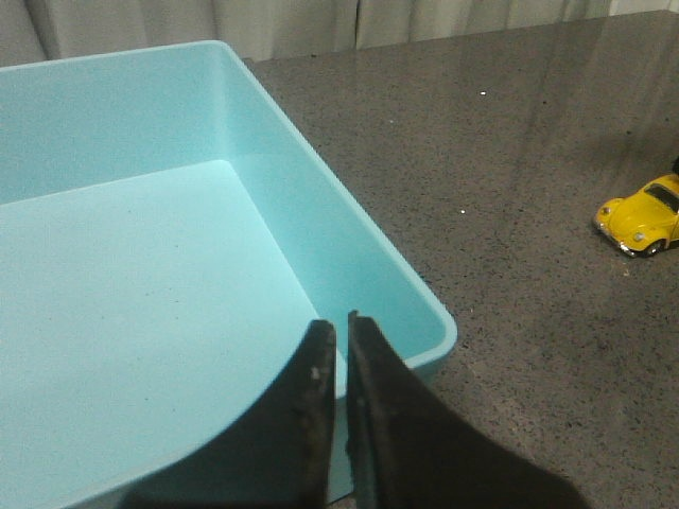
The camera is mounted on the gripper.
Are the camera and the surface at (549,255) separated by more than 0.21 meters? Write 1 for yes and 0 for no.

1

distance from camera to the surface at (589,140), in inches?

about 20.7 inches

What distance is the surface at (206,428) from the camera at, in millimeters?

about 267 millimeters

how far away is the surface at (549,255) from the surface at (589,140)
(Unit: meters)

about 0.197 meters

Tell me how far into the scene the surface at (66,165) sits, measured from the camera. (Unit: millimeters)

about 388 millimeters

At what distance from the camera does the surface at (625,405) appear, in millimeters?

about 296 millimeters

